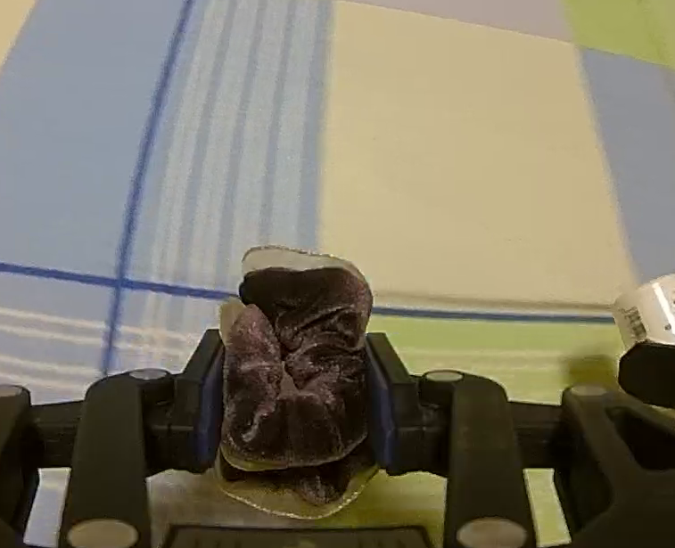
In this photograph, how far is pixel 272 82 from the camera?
11.39 inches

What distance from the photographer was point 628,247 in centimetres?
29.5

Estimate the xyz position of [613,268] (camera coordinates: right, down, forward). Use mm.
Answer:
(126, 0, 286)

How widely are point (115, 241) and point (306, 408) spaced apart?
0.132 meters

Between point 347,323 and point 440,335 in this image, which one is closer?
point 347,323

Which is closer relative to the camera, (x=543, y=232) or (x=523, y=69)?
(x=543, y=232)

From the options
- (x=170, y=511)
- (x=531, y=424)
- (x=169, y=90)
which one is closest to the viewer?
(x=531, y=424)

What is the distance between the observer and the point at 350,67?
305mm

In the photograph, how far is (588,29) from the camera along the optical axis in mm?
369

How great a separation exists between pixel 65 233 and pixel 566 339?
202 mm

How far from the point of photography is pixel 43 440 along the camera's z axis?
9.6 centimetres

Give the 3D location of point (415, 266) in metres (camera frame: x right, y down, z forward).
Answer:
(0.031, -0.003, 0.263)

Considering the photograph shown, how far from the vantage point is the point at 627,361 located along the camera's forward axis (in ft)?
0.655

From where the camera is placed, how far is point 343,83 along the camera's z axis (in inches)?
11.78

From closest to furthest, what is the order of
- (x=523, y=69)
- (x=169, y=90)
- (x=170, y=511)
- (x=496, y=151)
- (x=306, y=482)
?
(x=306, y=482) → (x=170, y=511) → (x=169, y=90) → (x=496, y=151) → (x=523, y=69)

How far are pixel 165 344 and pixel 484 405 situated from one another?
0.151 meters

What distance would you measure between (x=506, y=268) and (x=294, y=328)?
148 millimetres

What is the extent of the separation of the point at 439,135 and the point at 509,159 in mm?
36

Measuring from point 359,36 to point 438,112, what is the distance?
5.7cm

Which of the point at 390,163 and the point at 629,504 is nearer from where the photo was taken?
the point at 629,504

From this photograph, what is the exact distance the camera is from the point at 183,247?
0.799ft

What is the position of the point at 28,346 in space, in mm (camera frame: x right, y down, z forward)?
(-105, 27, 211)

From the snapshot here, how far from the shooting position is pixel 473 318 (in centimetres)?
25.8
